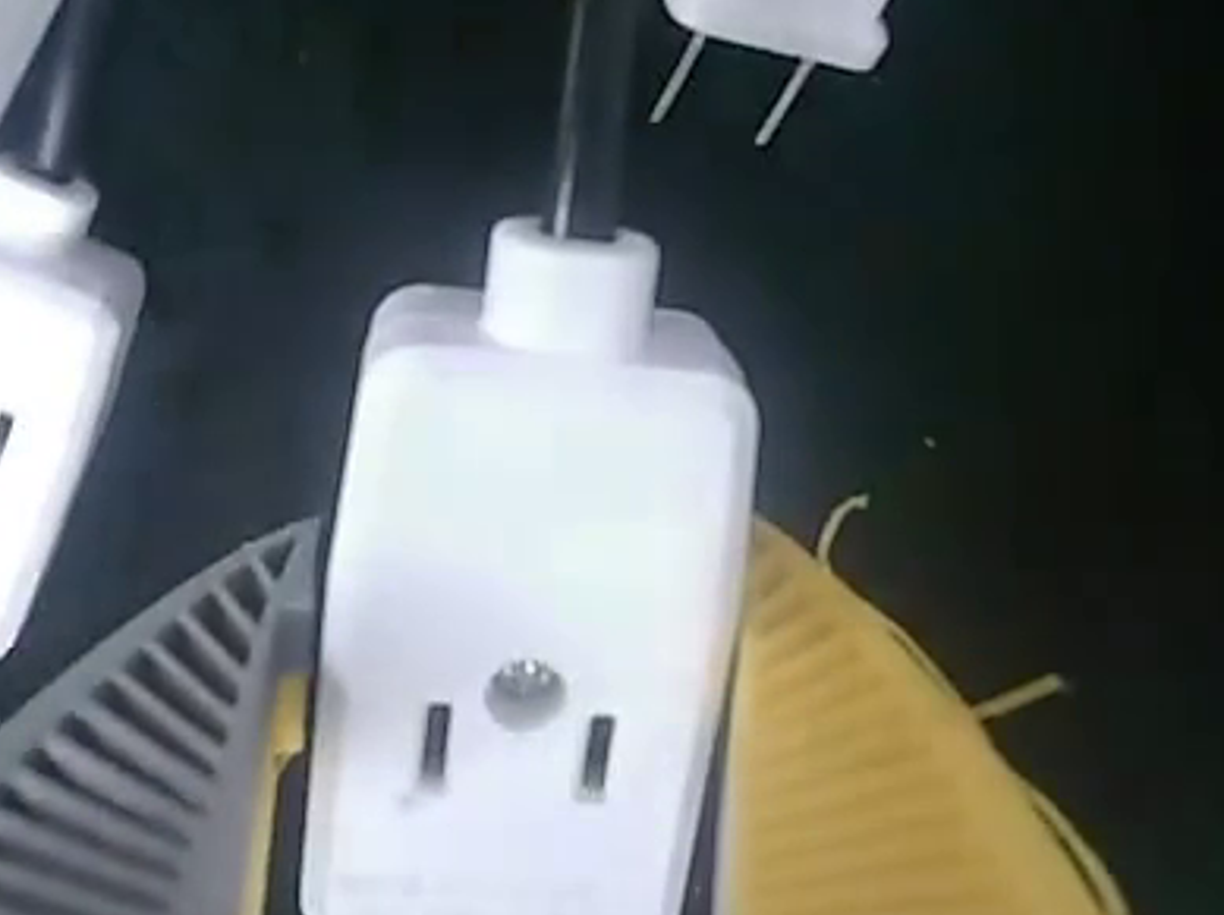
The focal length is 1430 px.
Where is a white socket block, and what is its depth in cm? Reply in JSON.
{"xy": [549, 466], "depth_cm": 11.0}
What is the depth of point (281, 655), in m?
0.108
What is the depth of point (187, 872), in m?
0.087
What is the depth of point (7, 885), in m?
0.083
